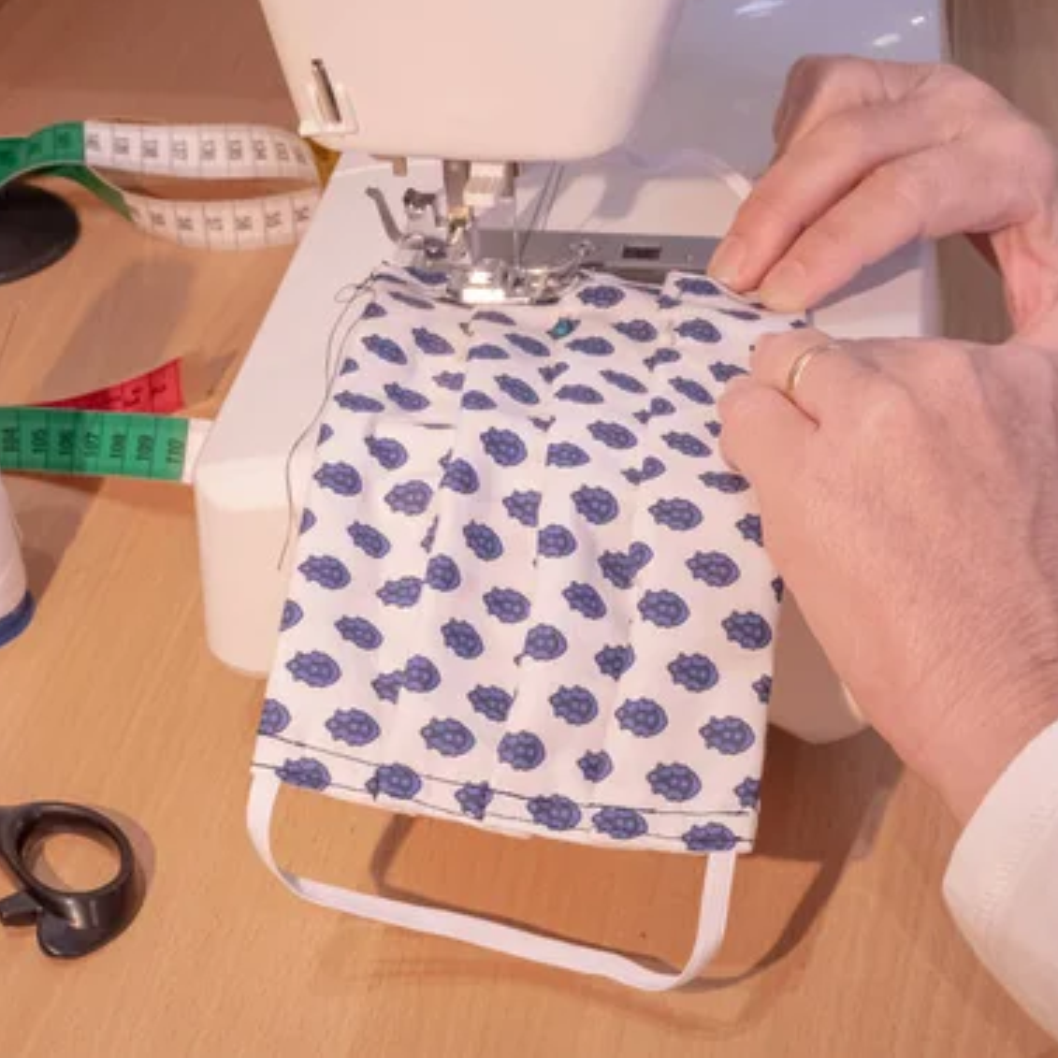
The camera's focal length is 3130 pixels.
Operator: How much is the width of the fabric face mask? No need to be exact. Tell me briefly.
Robot: The estimated width of the fabric face mask is 186 millimeters.
Operator: Compute the depth of the fabric face mask in camera coordinates. No need to be exact. Tell me briefly.
Robot: In camera coordinates, the fabric face mask has a depth of 907 millimeters.
